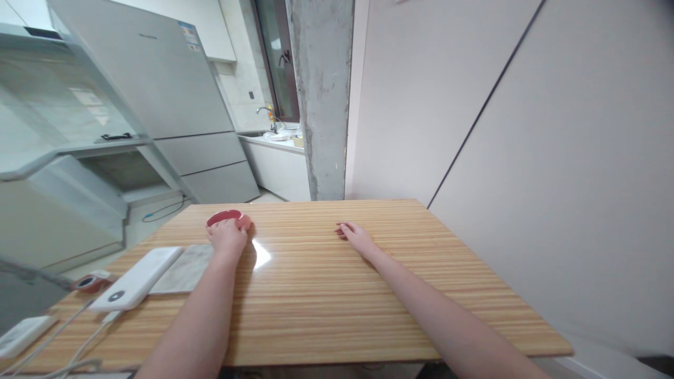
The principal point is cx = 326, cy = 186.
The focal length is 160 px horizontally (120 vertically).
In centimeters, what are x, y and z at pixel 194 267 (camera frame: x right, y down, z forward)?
(-30.2, 24.4, 37.1)

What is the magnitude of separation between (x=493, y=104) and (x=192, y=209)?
3.262 ft

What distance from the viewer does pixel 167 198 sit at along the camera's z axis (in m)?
1.924

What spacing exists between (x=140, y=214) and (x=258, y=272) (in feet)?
7.687

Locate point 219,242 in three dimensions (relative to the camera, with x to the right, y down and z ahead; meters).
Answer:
(-0.244, 0.167, 0.371)

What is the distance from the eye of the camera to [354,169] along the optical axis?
0.780 m

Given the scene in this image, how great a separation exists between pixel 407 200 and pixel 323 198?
1.603ft

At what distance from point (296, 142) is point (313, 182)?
14.56 inches

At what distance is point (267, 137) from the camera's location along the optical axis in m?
1.256

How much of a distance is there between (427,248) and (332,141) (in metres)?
0.584

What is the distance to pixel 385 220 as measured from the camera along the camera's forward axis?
1.671 feet

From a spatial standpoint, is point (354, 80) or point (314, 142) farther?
point (314, 142)

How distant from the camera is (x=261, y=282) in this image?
34.8cm

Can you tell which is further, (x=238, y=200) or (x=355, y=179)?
(x=238, y=200)

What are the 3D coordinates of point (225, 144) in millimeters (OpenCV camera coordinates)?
(-818, -463, 1321)

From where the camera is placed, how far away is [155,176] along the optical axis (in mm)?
3054

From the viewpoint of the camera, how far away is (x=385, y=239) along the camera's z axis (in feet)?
1.439

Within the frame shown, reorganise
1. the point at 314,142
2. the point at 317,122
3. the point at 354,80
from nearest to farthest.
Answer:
the point at 354,80
the point at 317,122
the point at 314,142

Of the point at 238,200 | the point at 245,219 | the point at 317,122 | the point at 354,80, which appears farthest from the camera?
the point at 238,200

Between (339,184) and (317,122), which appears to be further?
(339,184)

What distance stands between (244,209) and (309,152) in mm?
468

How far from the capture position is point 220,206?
627 millimetres

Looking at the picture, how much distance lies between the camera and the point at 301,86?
0.636 meters
